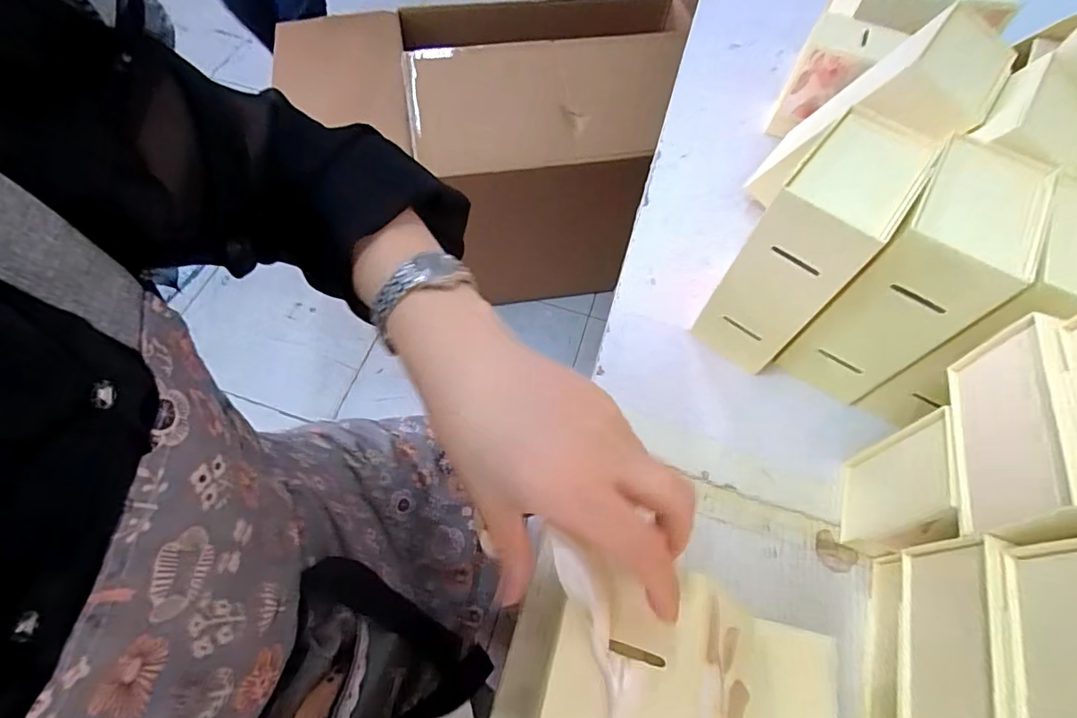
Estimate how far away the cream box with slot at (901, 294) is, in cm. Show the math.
Opposite edges: (1034, 163), (841, 401)
True span ≈ 20.2 cm
Span in pixels = √((1034 - 841)² + (401 - 163)²) = 306 px
Focal length ≈ 530 px
Distance = focal length · true span / span in pixels = 530 · 20.2 / 306 = 35.0 cm
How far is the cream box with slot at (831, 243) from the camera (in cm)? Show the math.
Opposite edges: (907, 129), (717, 354)
True span ≈ 20.4 cm
Span in pixels = √((907 - 717)² + (354 - 129)²) = 294 px
Distance = focal length · true span / span in pixels = 530 · 20.4 / 294 = 36.8 cm
